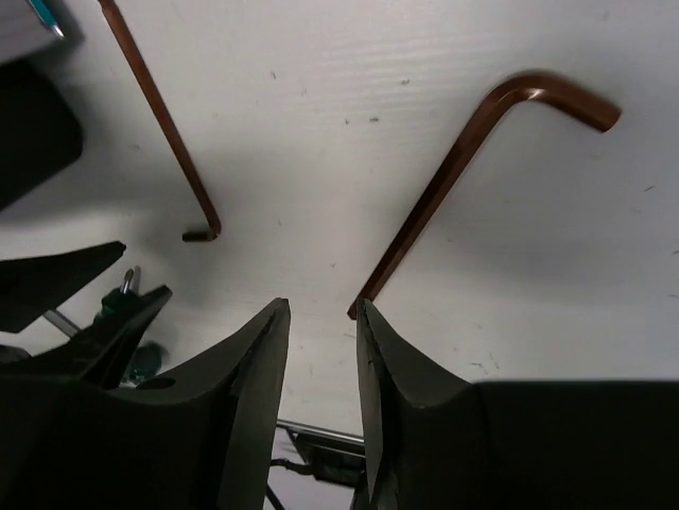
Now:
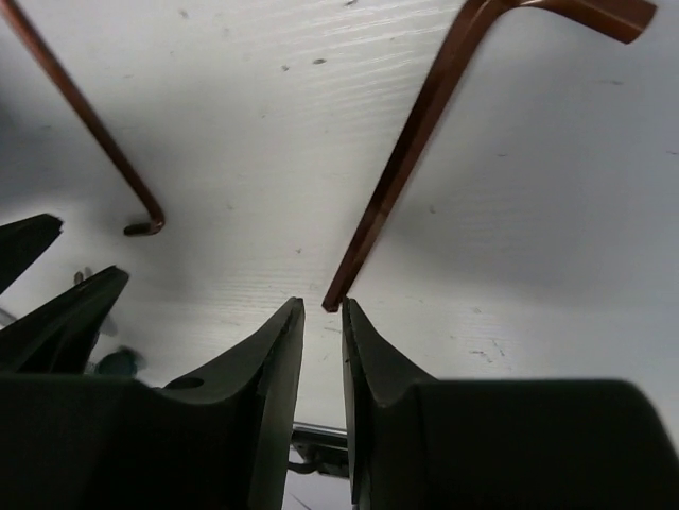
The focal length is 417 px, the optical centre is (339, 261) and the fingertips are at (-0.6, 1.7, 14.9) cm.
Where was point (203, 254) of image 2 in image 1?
[248, 262]
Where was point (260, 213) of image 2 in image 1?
[305, 230]
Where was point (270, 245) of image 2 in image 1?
[309, 259]
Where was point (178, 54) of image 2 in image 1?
[262, 103]
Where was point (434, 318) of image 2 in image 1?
[442, 331]
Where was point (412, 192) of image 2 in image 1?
[435, 225]
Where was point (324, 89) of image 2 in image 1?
[374, 140]
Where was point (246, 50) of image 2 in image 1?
[318, 105]
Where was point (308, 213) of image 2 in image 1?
[347, 234]
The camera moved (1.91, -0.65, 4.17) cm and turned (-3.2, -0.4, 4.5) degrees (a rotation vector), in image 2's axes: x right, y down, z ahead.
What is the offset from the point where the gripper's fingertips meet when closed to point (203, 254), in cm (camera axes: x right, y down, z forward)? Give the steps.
Match in image 1: (248, 262)
Lens distortion: small
Corrected for the turn = (248, 262) rotated by (3.2, 0.4, -4.5) degrees = (250, 246)
Shift in x = 250 - 203 = 47 px
Pixels from centre = 250 - 339 = -89 px
Depth = (focal length * move right - pixels from centre * move ahead) / shift = (417 * 1.91 - (-89) * 4.17) / 47 = (796.47 - (-371.13)) / 47 = 1167.6 / 47 = 24.8 cm
Right of the camera = (x - centre x) * depth / focal length = (203 - 339) * 24.8 / 417 = -8.1 cm
Down from the camera = (y - centre y) * depth / focal length = (254 - 261) * 24.8 / 417 = -0.4 cm
Offset = (right, down, depth) - fingertips = (-8.1, -0.4, 24.8) - (-0.6, 1.7, 14.9) = (-7.5, -2.1, 9.9) cm
Between the fingers? no
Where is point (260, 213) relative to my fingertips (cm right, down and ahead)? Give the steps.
Match in image 1: (305, 230)
Lens distortion: small
Corrected for the turn = (305, 230) rotated by (3.2, 0.4, -4.5) degrees = (304, 209)
Shift in x = 304 - 260 = 44 px
Pixels from centre = 304 - 339 = -35 px
Depth = (focal length * move right - pixels from centre * move ahead) / shift = (417 * 1.91 - (-35) * 4.17) / 44 = (796.47 - (-145.95)) / 44 = 942.42 / 44 = 21.4 cm
Right of the camera = (x - centre x) * depth / focal length = (260 - 339) * 21.4 / 417 = -4.1 cm
Down from the camera = (y - centre y) * depth / focal length = (213 - 261) * 21.4 / 417 = -2.5 cm
Offset = (right, down, depth) - fingertips = (-4.1, -2.5, 21.4) - (-0.6, 1.7, 14.9) = (-3.5, -4.2, 6.5) cm
Between the fingers? no
